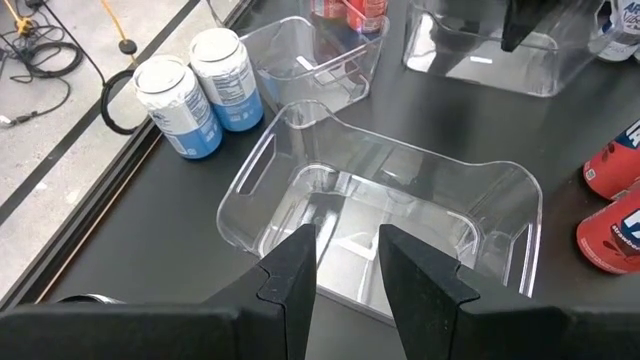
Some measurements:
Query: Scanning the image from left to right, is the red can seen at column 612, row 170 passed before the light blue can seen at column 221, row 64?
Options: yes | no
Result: no
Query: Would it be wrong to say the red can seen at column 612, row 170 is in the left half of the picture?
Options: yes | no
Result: yes
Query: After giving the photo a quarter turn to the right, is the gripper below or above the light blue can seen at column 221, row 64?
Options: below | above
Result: below
